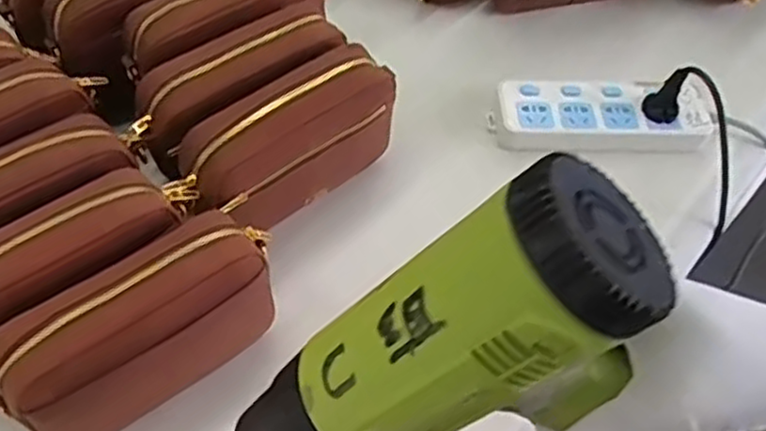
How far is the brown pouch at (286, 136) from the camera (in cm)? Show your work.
Edges: (196, 202), (395, 89)
Real size ~ 19.0 cm
Size in pixels = sqrt((395 - 196)**2 + (202 - 89)**2) = 229 px
Focal length ~ 720 px
Distance = focal length * real size / size in pixels = 720 * 19.0 / 229 = 59.7 cm
